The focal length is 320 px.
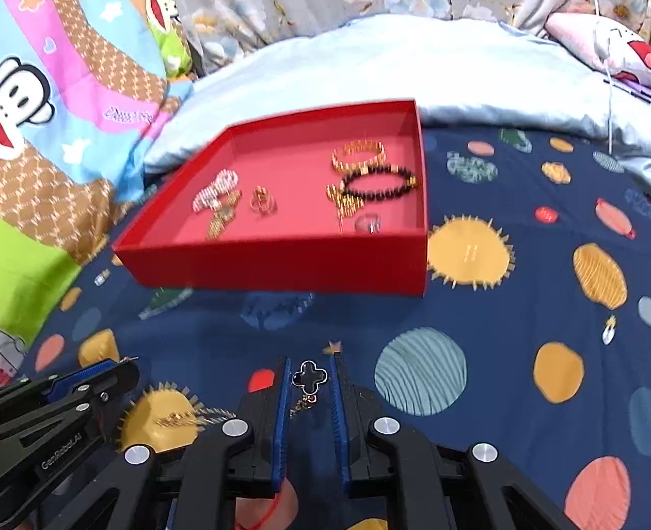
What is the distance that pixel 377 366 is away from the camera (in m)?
0.163

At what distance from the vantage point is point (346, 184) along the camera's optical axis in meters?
0.291

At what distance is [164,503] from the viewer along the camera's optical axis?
0.056 m

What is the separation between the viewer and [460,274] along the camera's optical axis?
0.634ft

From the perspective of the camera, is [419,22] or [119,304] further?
[419,22]

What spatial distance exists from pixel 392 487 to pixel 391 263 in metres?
0.125

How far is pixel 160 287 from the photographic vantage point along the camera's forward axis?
0.818ft

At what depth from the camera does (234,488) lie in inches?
2.41

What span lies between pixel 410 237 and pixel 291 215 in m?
0.144

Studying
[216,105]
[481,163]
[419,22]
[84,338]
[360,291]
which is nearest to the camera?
[360,291]

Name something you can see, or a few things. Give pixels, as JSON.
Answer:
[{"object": "necklace", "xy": [309, 377]}]

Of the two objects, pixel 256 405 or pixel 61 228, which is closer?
pixel 256 405

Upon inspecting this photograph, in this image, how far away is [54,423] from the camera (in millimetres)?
82

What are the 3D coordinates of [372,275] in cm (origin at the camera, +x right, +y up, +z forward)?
(2.7, -0.6, 18.2)

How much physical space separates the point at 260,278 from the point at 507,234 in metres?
0.180

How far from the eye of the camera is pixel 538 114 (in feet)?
1.014

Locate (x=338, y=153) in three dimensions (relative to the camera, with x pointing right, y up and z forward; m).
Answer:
(0.015, 0.125, 0.344)

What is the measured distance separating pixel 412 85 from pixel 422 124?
0.297ft
